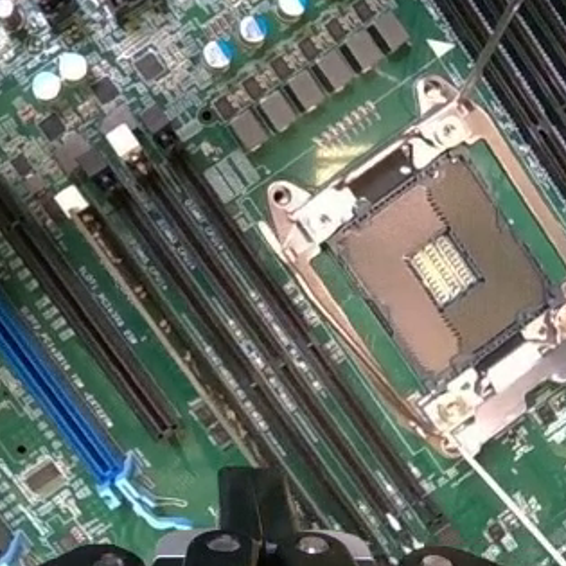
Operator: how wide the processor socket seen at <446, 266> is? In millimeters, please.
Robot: 77 millimeters
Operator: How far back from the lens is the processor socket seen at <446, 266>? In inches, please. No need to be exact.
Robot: 9 inches
